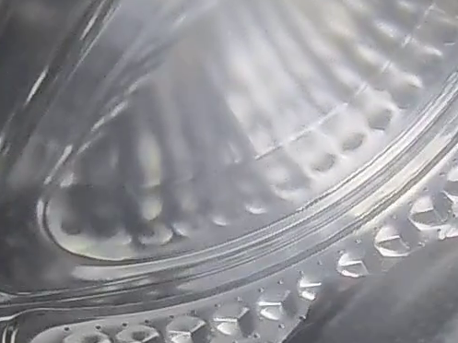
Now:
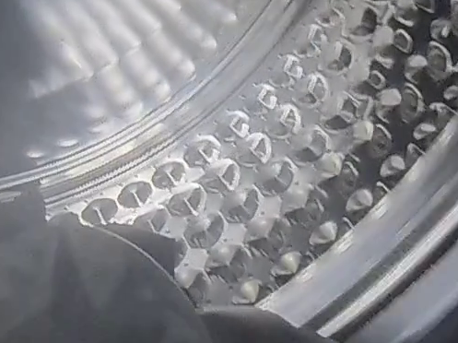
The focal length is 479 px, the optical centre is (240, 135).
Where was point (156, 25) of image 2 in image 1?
[356, 84]
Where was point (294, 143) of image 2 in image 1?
out of view
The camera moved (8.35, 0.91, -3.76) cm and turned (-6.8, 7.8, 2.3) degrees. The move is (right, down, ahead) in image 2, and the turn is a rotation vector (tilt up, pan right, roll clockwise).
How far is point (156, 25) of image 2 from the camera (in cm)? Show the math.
In image 1: (356, 84)
Lens distortion: small
Corrected for the turn = (356, 84) rotated by (6.8, -7.8, -2.3) degrees = (287, 24)
Shift in x = 287 - 156 = 131 px
Pixels from centre = 287 - 240 = 47 px
Depth = (focal length · move right - pixels from centre · move ahead) / shift = (479 · 8.35 - 47 · (-3.76)) / 131 = (3999.65 - (-176.72)) / 131 = 4176.37 / 131 = 31.9 cm
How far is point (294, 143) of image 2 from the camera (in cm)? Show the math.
In image 1: out of view, so can't triangulate
Depth ≈ 29.9 cm
